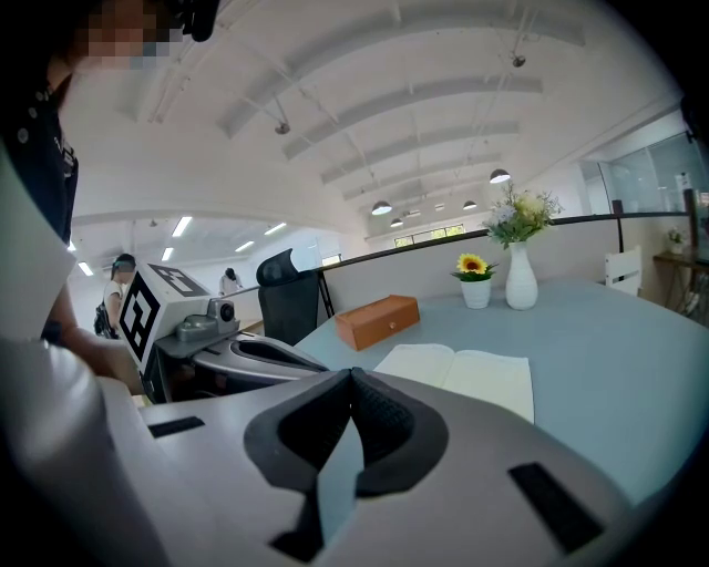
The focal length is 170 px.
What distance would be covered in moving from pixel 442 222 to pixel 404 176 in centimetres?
204.1

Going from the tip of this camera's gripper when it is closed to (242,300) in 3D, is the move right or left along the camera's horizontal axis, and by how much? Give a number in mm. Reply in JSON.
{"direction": "left", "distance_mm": 932}

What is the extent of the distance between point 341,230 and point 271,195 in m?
2.576

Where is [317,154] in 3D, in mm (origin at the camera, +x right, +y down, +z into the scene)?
(-795, -2907, 3037)

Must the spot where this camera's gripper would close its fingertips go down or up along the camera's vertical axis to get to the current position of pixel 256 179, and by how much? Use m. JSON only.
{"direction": "up", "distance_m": 2.061}

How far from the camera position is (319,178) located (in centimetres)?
404.2

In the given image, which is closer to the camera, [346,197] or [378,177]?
[378,177]

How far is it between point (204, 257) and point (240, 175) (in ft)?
8.980

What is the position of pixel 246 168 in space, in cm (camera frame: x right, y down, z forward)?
(-191.4, -212.1, 230.5)

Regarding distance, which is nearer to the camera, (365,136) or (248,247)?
(365,136)

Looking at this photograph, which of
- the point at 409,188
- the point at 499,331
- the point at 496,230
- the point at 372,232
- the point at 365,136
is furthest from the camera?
the point at 372,232

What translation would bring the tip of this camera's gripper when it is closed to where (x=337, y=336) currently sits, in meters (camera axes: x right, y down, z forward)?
(-0.050, 0.116, 0.459)

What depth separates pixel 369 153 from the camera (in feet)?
10.891

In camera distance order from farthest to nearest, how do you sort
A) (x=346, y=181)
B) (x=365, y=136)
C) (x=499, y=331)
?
1. (x=346, y=181)
2. (x=365, y=136)
3. (x=499, y=331)

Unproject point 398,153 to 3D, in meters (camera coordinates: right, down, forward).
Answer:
(1.033, -3.130, 3.210)

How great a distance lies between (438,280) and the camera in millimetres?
700

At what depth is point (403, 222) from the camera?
18.036ft

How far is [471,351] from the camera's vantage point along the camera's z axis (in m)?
0.286

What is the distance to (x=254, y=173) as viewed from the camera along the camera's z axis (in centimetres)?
247.2

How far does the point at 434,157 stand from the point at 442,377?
507.3 centimetres

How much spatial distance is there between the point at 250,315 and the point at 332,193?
14.998ft

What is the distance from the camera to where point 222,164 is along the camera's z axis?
73.53 inches

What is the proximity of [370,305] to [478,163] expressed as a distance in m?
5.534

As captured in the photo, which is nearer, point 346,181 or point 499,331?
point 499,331

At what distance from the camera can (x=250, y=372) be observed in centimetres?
9.4

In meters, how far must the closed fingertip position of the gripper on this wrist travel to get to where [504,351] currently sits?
0.353

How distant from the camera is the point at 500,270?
0.583 m
